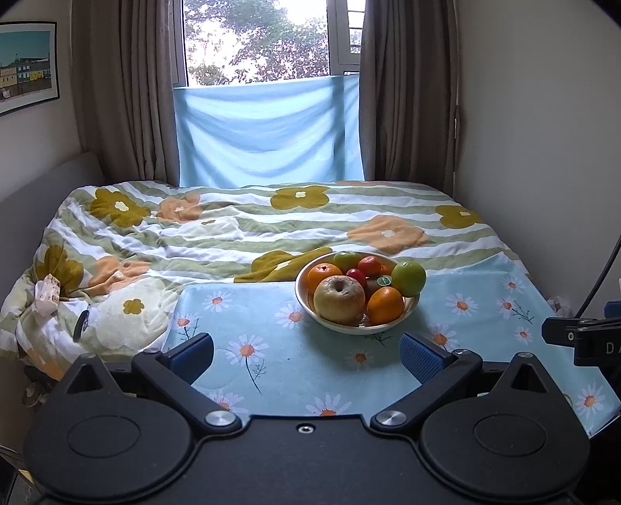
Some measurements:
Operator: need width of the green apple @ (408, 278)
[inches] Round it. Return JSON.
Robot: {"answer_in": 2}
